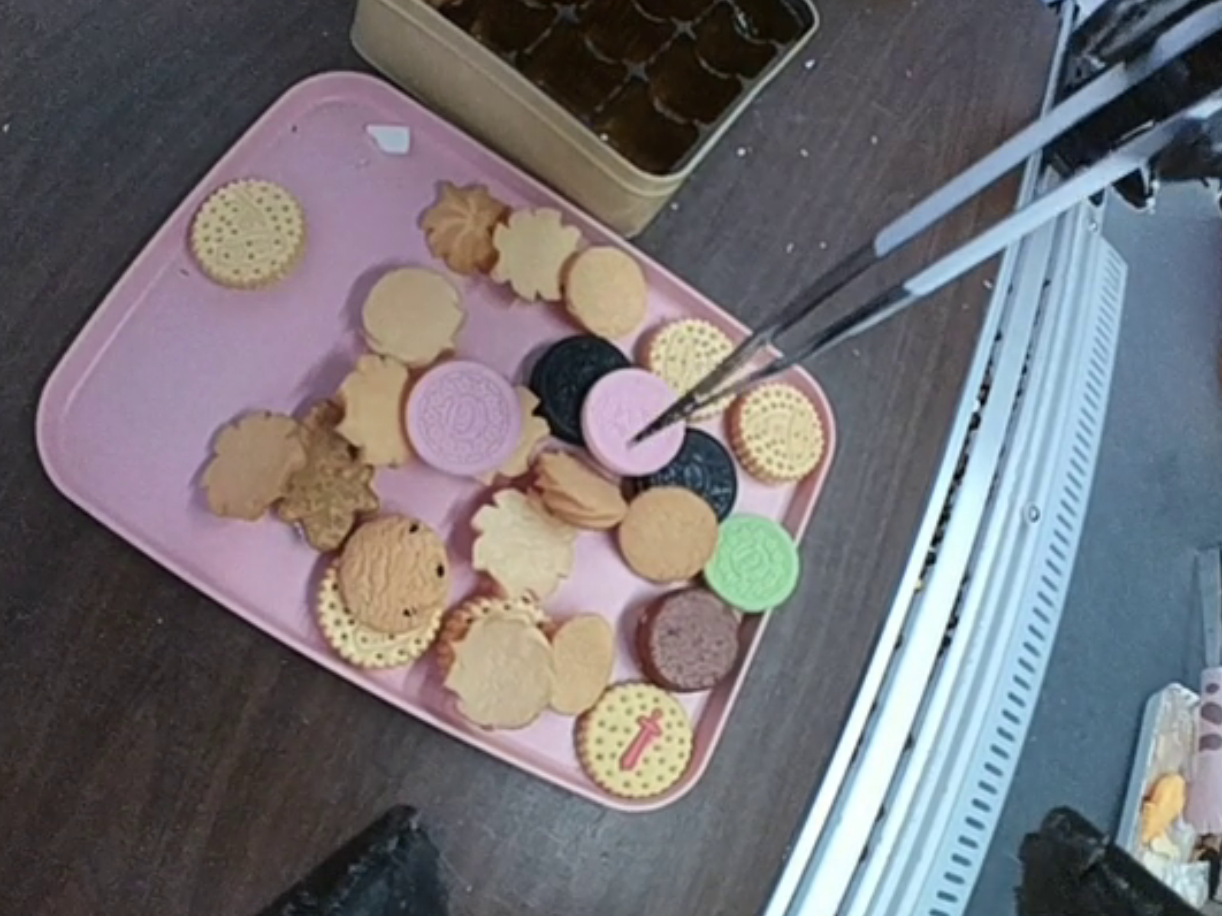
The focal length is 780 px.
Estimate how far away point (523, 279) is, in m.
0.311
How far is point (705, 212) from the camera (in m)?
0.385
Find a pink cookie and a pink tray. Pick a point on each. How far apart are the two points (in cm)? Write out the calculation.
Pink cookie: pixel (631, 420), depth ~ 31.6 cm
Pink tray: pixel (130, 376), depth ~ 23.6 cm
Offset in the image plane ~ 19.0 cm
Depth offset = 31.6 - 23.6 = 8.0 cm
Distance = sqrt(offset in the image plane**2 + depth offset**2) = sqrt(19.0**2 + 8.0**2) = 20.6 cm
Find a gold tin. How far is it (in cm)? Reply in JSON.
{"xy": [463, 77], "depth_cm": 29.7}
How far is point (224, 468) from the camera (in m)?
0.241
